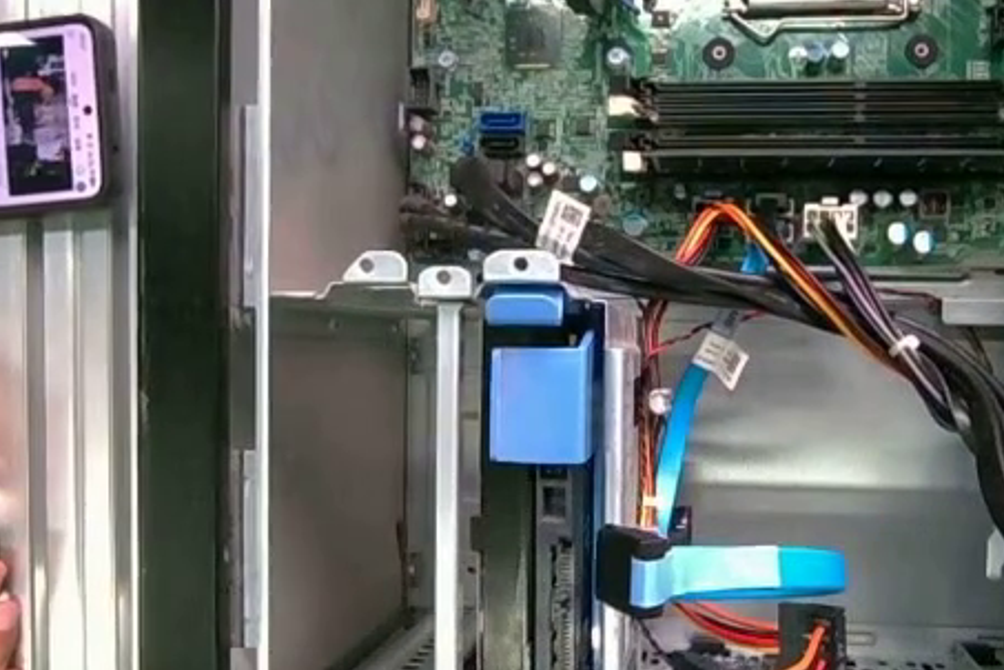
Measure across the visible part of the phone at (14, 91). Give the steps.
Actual span ≈ 7.8 cm
Edge pixels: (10, 22), (23, 210)
Apparent span = √((23 - 10)² + (210 - 22)²) = 188 px
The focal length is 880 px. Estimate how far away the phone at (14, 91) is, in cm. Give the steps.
Distance from the camera = focal length × actual span / apparent span = 880 × 7.8 / 188 = 36.5 cm
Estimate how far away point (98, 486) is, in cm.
37.9
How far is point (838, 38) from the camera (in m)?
0.325
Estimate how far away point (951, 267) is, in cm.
32.7
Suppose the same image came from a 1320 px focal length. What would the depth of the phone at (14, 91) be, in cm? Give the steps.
Distance from the camera = focal length × actual span / apparent span = 1320 × 7.8 / 188 = 54.8 cm
